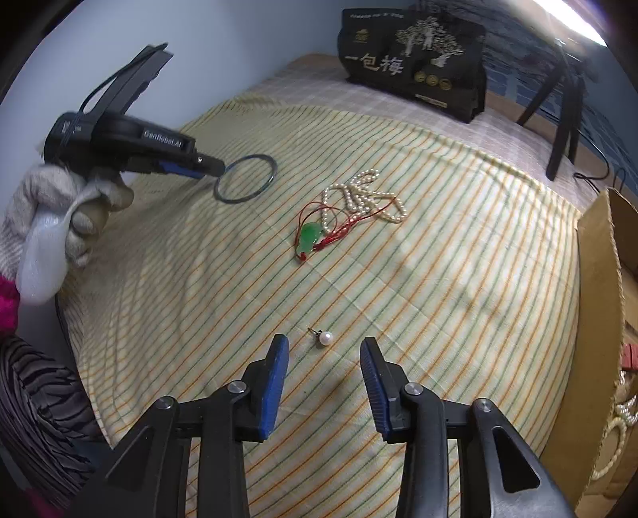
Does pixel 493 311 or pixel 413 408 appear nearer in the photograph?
pixel 413 408

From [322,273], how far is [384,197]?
3.29 inches

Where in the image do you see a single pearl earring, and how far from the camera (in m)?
(325,339), 0.147 m

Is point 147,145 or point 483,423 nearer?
point 483,423

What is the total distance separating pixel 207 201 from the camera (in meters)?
0.231

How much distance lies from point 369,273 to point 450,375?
0.087 m

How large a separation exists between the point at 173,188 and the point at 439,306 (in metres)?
0.319

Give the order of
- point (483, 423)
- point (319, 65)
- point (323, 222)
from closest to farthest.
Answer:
point (483, 423) < point (323, 222) < point (319, 65)

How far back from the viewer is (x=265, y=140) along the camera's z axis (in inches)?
10.20

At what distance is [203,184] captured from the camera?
0.246 m

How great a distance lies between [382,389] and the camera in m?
0.074

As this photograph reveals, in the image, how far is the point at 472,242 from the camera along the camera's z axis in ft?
0.524

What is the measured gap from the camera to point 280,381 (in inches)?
3.52

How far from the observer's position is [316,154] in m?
0.230

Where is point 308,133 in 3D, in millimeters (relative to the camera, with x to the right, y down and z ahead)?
(-14, -166, 250)

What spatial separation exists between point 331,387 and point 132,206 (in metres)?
0.359

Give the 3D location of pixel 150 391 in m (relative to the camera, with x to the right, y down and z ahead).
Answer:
(-0.144, 0.097, 0.155)

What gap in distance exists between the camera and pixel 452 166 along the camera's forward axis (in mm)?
195
